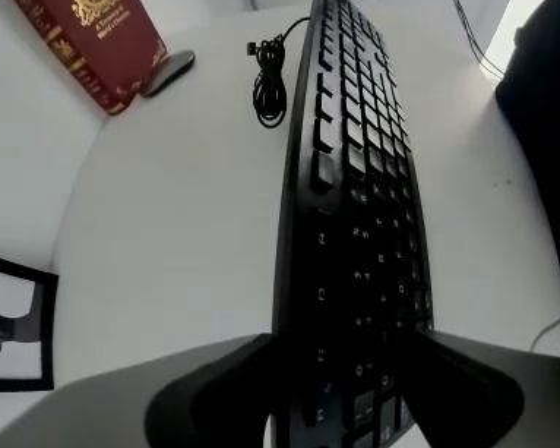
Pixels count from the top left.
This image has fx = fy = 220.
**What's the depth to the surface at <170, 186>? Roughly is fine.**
23 cm or so.

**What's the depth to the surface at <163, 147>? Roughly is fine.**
26 cm or so.

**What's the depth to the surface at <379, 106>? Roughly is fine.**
14 cm or so.

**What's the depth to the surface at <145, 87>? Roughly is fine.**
31 cm or so.

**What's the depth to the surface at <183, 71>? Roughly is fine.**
31 cm or so.

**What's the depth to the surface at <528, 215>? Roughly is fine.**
13 cm or so.

